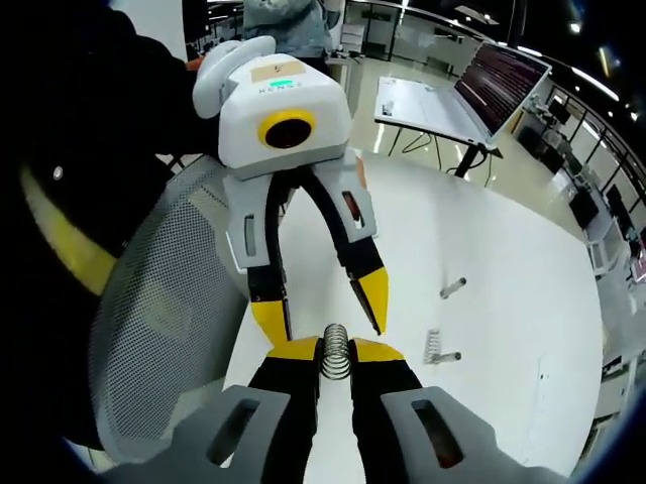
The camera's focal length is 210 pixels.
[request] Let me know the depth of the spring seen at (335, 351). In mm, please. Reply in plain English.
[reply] The camera is 109 millimeters from the spring seen at (335, 351).
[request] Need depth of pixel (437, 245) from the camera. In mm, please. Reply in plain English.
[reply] I'd say 354 millimeters.
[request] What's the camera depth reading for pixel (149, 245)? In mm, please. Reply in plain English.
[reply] Approximately 176 millimeters.
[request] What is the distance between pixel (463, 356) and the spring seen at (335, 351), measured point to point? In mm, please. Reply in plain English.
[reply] Straight line: 271 millimeters.
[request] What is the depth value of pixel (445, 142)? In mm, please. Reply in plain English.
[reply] About 2029 millimeters.
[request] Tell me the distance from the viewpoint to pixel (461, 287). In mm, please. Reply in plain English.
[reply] I'd say 313 millimeters.
